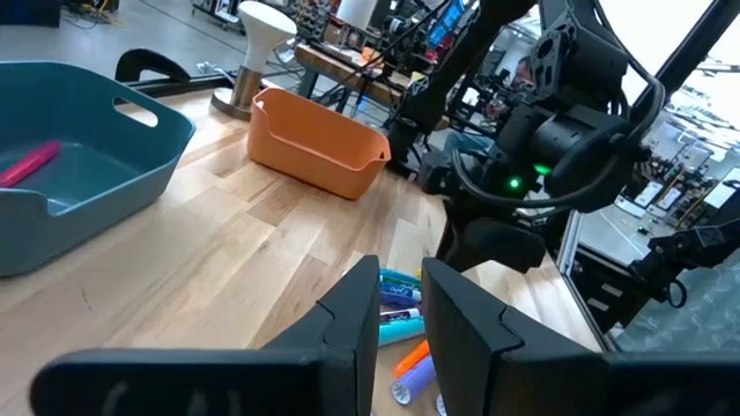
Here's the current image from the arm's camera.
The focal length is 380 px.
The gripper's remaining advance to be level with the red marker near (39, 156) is 230 mm.
